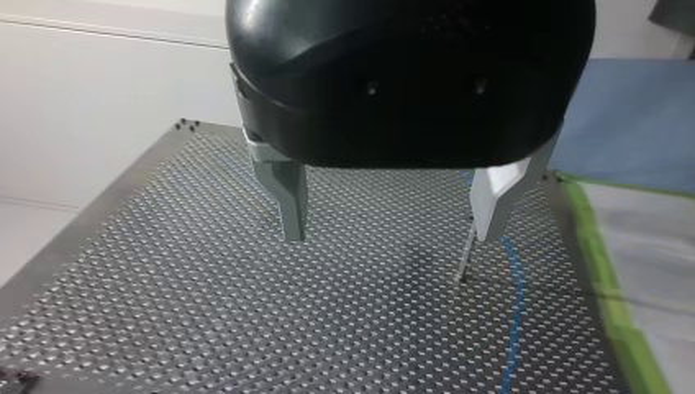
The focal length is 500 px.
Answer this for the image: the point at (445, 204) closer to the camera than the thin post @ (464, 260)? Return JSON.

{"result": false}

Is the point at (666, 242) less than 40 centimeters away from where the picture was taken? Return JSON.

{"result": false}

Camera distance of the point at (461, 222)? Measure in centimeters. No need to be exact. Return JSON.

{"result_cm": 87}

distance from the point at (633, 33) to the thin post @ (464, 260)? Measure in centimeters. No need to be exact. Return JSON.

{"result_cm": 118}

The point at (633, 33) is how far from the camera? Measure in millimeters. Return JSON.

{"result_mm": 1478}

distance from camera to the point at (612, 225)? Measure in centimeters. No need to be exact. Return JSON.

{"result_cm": 91}

